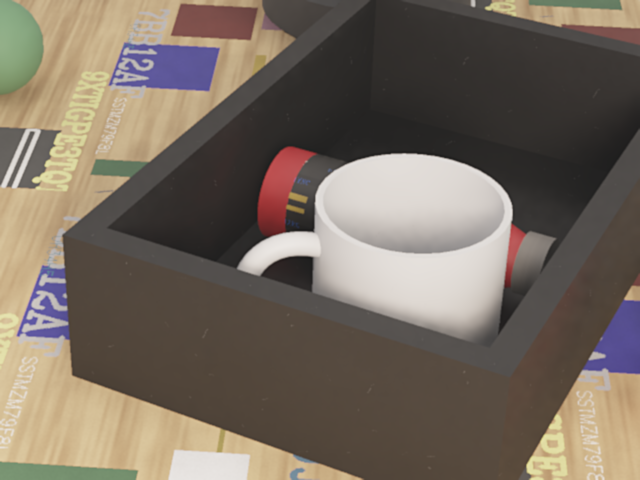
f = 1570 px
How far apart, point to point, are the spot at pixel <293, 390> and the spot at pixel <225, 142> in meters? 0.154 meters.
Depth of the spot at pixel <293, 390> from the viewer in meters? 0.640 meters.
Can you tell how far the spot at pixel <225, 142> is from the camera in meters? 0.745 meters.
